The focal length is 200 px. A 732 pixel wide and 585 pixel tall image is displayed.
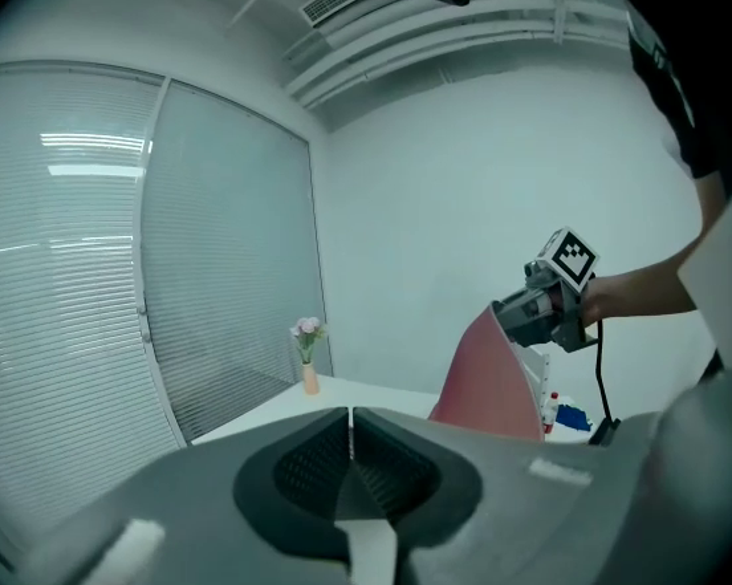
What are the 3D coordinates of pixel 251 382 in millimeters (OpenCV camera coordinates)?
(-587, 464, 868)

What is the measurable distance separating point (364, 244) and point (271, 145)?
0.961 metres

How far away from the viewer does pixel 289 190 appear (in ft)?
3.985

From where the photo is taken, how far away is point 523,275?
1070 millimetres

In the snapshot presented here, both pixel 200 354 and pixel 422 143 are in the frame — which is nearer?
pixel 200 354

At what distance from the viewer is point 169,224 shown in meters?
0.590

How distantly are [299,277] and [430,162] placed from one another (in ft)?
3.968

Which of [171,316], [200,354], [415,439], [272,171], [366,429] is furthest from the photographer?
[272,171]

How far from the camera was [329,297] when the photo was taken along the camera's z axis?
4.826 feet

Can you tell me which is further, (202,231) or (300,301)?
(300,301)

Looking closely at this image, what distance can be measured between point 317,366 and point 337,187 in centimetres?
144.8

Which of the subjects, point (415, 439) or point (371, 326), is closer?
point (415, 439)

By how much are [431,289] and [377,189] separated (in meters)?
0.853

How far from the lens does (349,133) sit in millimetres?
1517

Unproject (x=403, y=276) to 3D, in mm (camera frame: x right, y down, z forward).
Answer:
(266, -113, 1400)

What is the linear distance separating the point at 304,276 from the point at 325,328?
63.1cm

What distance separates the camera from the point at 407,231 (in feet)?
4.502

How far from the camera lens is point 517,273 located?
108.5 cm

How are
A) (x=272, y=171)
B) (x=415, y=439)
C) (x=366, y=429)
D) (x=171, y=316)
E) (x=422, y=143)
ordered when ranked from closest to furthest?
(x=415, y=439) → (x=366, y=429) → (x=171, y=316) → (x=272, y=171) → (x=422, y=143)

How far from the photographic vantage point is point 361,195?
4.937ft

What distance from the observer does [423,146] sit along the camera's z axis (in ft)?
4.175

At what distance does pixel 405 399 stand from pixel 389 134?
177.9cm

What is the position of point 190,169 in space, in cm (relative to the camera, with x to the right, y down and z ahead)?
(-80.0, -60.2, 65.4)
